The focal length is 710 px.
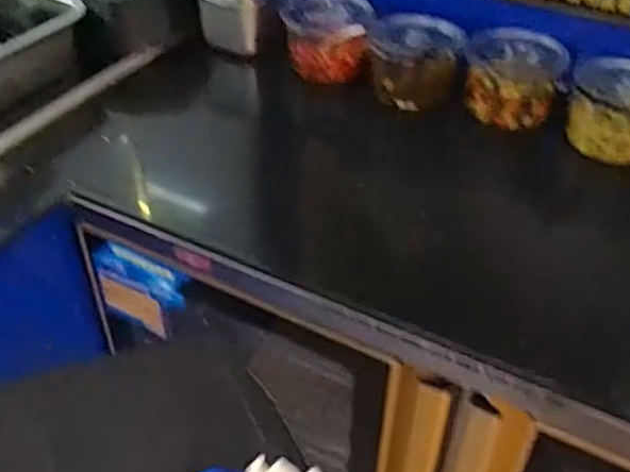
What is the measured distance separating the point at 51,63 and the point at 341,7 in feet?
1.369

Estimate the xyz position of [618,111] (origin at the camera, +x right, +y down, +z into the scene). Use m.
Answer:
(0.376, -0.155, 0.869)

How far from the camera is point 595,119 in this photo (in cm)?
87.9

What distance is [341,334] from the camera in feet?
2.744

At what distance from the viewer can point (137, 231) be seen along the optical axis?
879 mm

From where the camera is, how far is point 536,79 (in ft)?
3.027

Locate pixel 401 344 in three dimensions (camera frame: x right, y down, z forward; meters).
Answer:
(0.095, 0.120, 0.780)

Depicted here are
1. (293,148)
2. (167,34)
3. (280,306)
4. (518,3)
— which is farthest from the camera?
(293,148)

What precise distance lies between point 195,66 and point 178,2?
10.0 centimetres

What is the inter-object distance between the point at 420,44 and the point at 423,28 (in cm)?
4.0

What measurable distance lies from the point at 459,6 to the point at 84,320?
0.707 meters

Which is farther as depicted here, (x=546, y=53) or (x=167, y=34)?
(x=167, y=34)

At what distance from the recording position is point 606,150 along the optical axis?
0.885 m

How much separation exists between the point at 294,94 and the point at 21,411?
864mm

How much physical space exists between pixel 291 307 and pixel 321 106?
446mm

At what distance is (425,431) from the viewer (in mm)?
852

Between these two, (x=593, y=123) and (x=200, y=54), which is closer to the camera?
(x=593, y=123)

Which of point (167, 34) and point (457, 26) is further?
point (167, 34)

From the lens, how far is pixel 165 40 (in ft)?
3.521

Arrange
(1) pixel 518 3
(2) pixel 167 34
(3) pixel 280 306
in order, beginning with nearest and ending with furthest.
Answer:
(3) pixel 280 306, (1) pixel 518 3, (2) pixel 167 34

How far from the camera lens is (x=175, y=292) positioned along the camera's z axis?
96.8 centimetres

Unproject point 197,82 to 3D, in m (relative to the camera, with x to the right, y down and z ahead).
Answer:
(-0.186, -0.243, 1.118)

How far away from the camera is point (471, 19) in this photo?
997 millimetres
